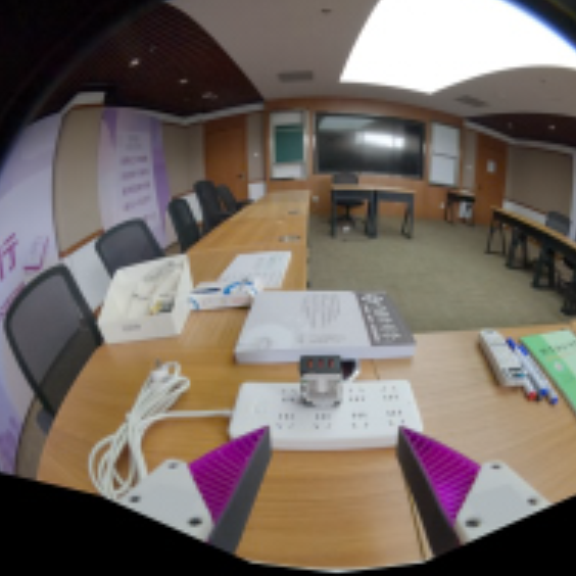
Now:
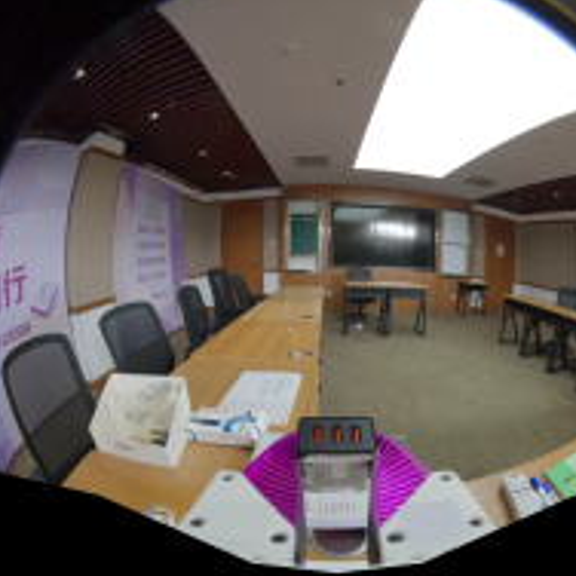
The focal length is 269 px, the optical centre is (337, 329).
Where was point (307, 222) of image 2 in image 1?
[292, 132]
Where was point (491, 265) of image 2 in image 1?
[481, 179]
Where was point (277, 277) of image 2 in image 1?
[262, 185]
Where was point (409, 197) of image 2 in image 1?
[397, 109]
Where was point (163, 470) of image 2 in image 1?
[169, 339]
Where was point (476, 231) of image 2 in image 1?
[467, 146]
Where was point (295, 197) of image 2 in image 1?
[279, 110]
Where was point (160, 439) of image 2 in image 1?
[166, 308]
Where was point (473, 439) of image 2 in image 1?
hidden
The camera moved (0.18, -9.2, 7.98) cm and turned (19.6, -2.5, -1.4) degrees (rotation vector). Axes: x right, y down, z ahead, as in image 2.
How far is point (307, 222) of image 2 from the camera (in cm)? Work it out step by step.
Match in image 1: (292, 132)
Lens distortion: too large to triangulate
Depth by eye ≈ 513.0 cm
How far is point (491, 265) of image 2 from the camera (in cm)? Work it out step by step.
Match in image 1: (481, 179)
Lens distortion: too large to triangulate
Depth by eye ≈ 566.3 cm
